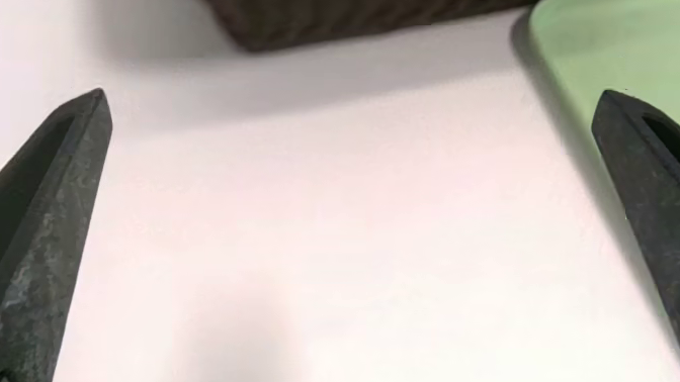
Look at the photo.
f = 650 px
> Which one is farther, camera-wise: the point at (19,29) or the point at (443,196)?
It's the point at (19,29).
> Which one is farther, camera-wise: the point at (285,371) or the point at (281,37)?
It's the point at (281,37).
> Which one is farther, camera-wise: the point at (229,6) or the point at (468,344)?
It's the point at (229,6).
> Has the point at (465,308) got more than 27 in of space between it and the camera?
No.
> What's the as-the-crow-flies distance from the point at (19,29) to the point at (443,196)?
About 11.5 in, straight-line.
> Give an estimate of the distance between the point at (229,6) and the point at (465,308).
Roughly 7.4 in.
